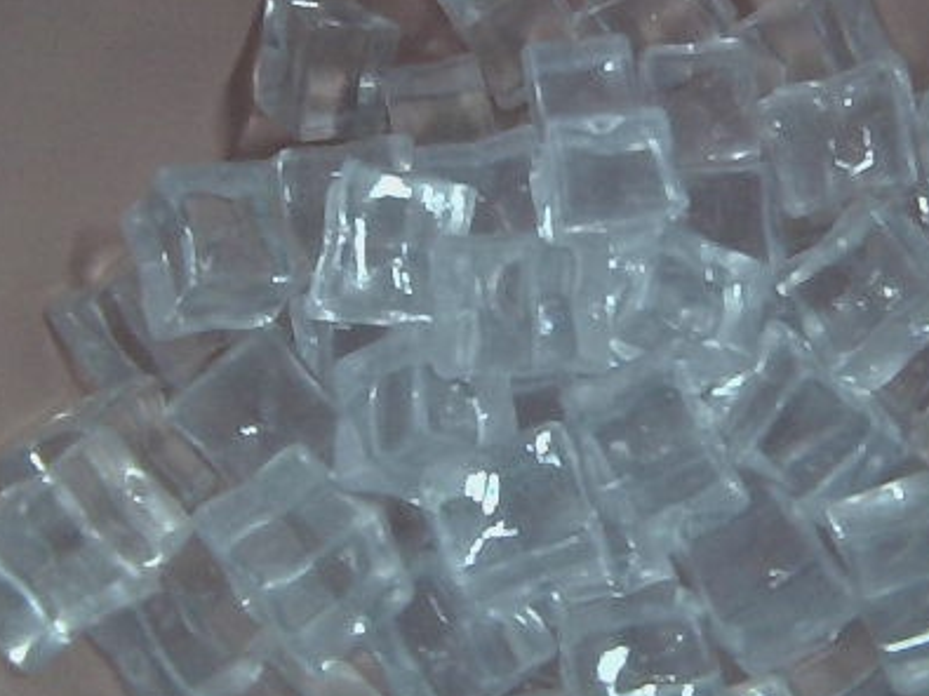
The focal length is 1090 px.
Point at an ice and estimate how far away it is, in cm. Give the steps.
Pixel: (323, 48)
Opposite edges: (258, 60), (372, 76)
Size in pixels = √((372 − 258)² + (76 − 60)²) = 115 px
Physical size ≈ 2.1 cm
Depth = focal length × physical size ÷ size in pixels = 1090 × 2.1 ÷ 115 = 19.9 cm
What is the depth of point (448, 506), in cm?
16.7
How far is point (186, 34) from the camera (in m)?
0.194
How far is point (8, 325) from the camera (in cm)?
17.4
